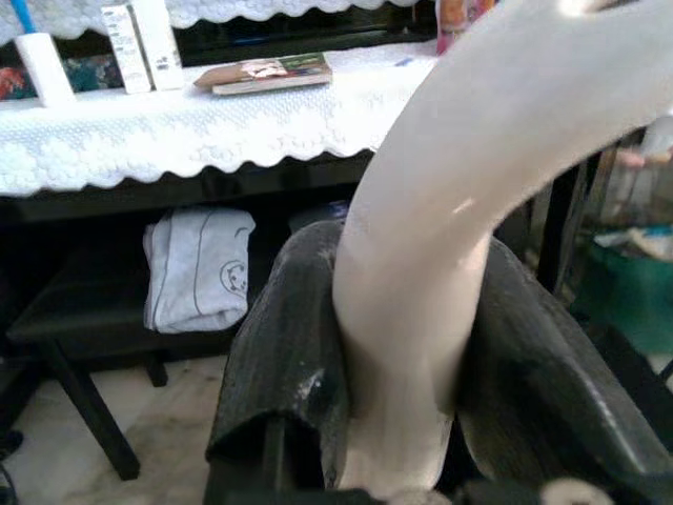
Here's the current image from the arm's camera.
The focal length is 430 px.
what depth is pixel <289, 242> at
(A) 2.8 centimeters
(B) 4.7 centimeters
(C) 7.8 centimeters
C
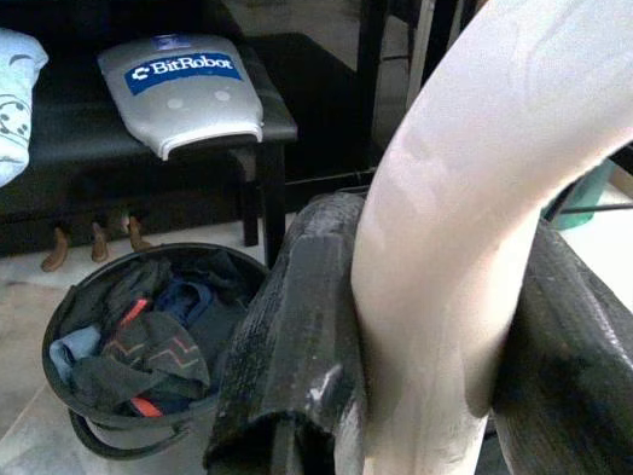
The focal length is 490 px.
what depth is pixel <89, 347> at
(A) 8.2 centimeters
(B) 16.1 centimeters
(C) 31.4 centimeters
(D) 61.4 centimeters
D
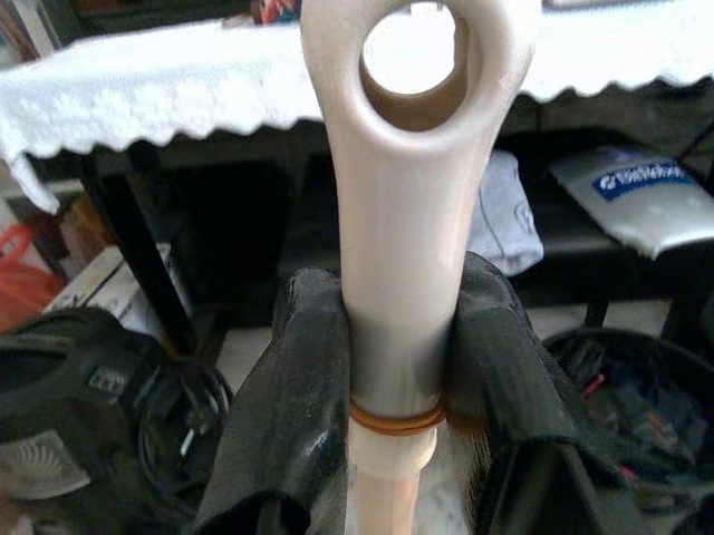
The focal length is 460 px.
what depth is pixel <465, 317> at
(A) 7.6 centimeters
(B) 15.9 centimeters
A
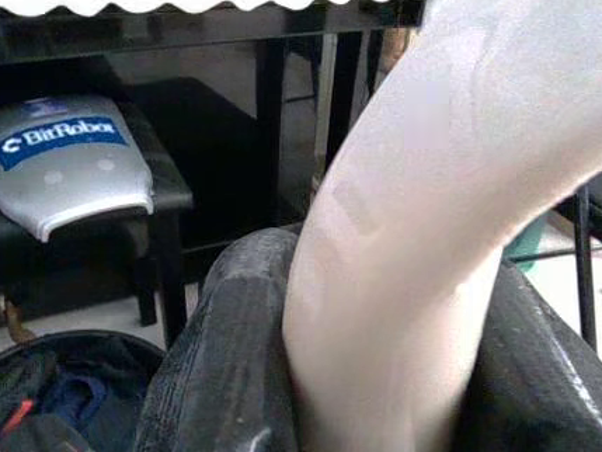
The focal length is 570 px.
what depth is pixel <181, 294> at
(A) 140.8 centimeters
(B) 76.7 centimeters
B
